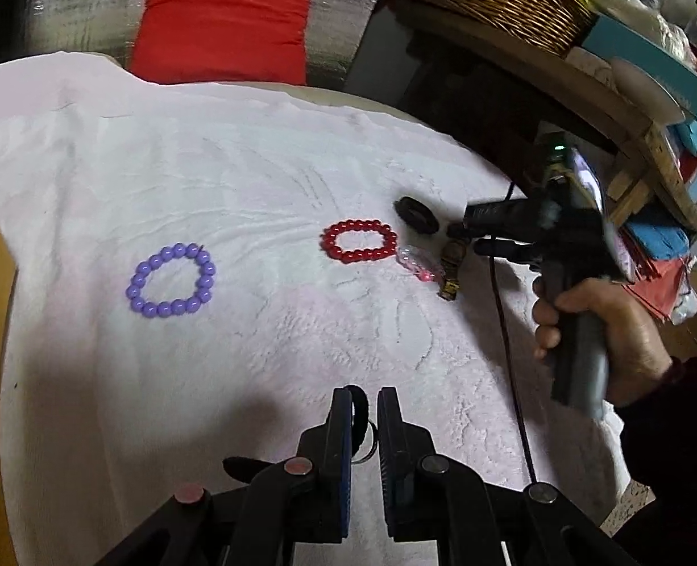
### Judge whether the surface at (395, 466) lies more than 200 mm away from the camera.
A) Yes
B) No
B)

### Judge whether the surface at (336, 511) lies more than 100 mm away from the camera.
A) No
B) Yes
A)

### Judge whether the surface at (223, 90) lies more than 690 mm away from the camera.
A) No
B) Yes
A)

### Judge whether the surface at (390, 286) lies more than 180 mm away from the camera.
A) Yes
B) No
A)

